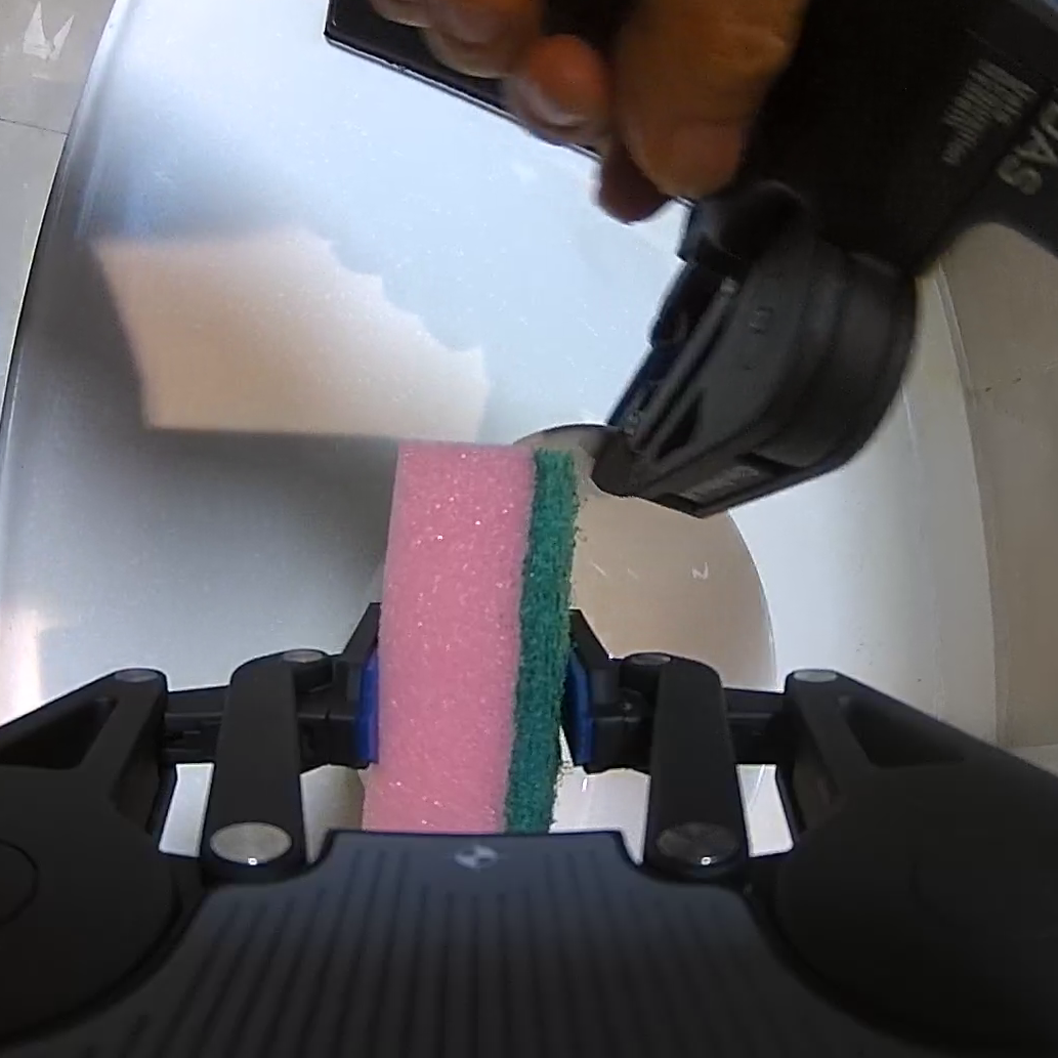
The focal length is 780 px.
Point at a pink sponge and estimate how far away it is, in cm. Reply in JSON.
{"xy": [459, 521], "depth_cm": 11.7}
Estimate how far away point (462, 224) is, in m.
0.328
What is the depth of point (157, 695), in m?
0.085
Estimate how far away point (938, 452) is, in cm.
51.9
